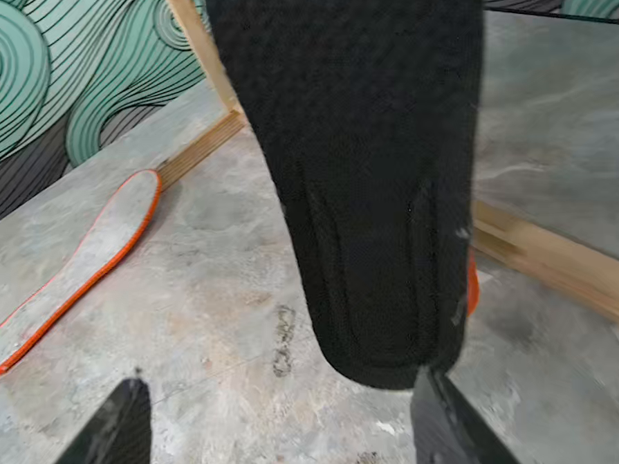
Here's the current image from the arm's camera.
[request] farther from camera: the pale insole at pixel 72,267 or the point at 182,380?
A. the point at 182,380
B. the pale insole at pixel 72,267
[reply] B. the pale insole at pixel 72,267
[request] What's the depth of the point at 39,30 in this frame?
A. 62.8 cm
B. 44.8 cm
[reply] A. 62.8 cm
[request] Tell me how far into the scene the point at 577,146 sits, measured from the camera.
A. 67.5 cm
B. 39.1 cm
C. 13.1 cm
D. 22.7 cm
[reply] B. 39.1 cm
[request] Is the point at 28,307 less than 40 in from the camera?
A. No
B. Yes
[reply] B. Yes
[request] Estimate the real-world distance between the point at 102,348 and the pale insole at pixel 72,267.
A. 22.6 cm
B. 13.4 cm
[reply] B. 13.4 cm
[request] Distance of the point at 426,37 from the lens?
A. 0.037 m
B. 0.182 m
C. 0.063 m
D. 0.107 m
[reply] D. 0.107 m
